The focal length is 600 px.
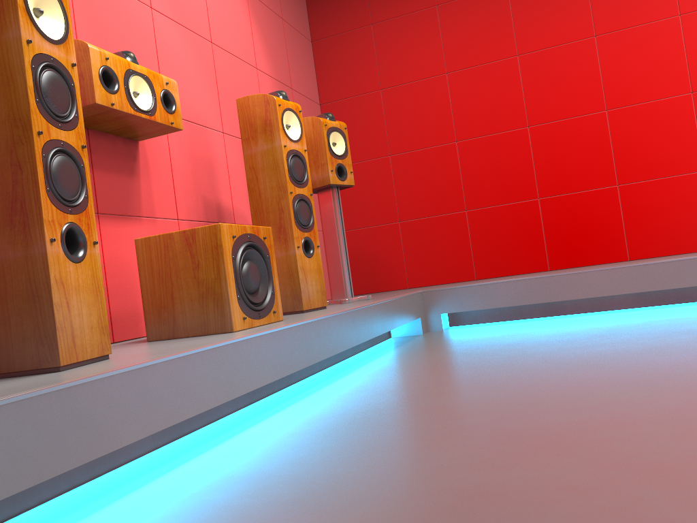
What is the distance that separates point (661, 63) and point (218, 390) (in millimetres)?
3658

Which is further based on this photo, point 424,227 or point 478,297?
point 424,227

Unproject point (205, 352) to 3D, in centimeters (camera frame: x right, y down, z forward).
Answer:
(-35, 22, 149)

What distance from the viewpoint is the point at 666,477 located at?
932 mm

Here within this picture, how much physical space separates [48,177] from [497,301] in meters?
2.61

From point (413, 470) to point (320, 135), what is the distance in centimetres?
240

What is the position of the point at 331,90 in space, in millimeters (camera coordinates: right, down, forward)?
(-134, -1319, 4651)

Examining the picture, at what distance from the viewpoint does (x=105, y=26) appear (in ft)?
8.20

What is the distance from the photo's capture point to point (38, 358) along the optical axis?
1.37 metres

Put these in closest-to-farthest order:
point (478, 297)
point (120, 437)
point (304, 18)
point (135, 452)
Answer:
point (120, 437) < point (135, 452) < point (478, 297) < point (304, 18)

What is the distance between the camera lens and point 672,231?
3.85 metres

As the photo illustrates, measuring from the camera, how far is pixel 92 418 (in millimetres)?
1133

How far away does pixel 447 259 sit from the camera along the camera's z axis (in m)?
4.36

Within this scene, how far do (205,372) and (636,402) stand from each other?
3.34 ft

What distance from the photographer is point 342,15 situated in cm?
461

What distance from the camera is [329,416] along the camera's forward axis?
66.1 inches

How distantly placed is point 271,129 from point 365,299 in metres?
1.09

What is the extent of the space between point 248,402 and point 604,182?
2.99 m

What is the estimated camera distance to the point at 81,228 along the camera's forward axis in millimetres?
1501

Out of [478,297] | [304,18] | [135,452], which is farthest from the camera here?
[304,18]

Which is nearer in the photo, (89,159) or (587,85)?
(89,159)

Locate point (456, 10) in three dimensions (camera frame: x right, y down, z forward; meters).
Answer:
(0.77, -1.79, 4.31)

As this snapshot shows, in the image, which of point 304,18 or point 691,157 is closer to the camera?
point 691,157
